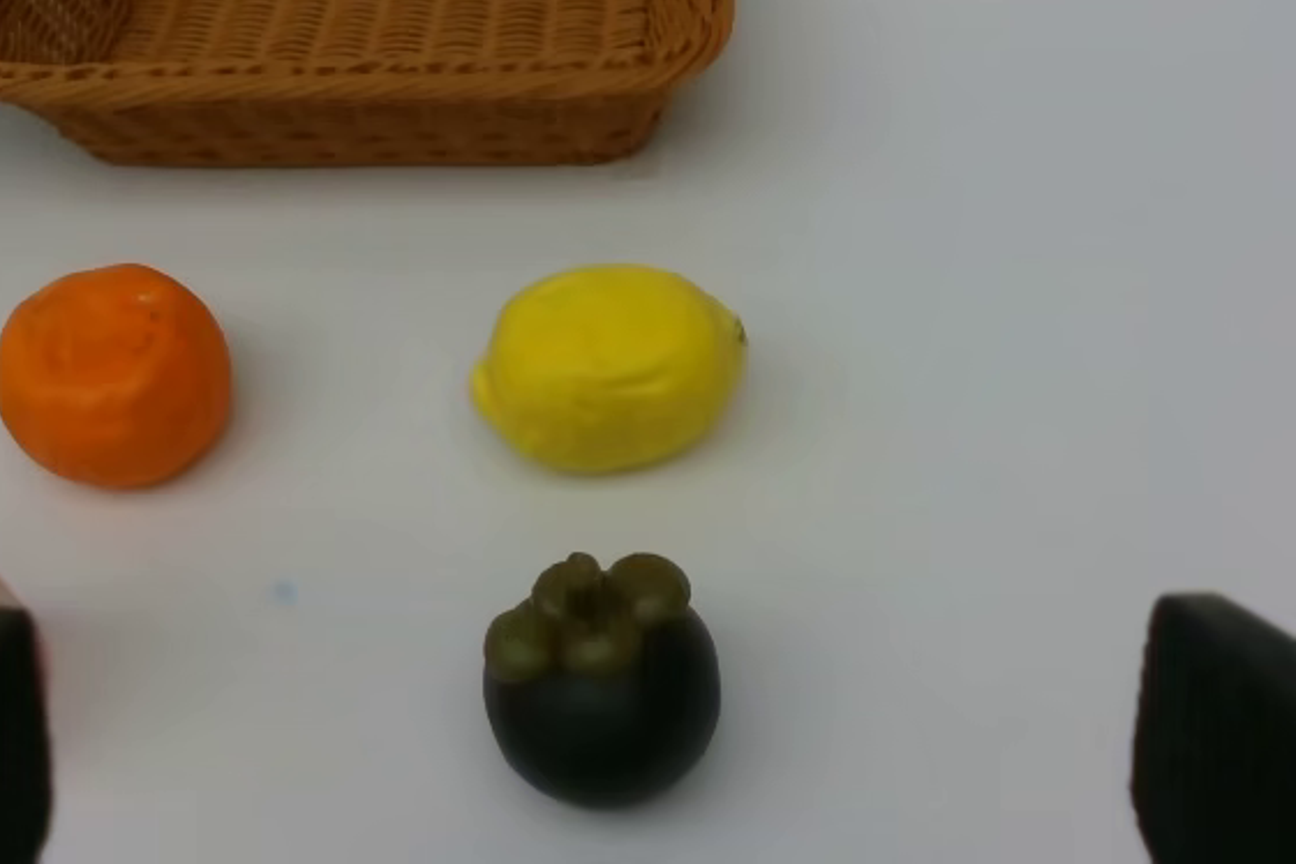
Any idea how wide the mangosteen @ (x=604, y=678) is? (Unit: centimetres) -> Approximately 6.1 cm.
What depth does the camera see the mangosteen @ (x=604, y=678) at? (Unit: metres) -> The camera is 0.356 m from the mangosteen @ (x=604, y=678).
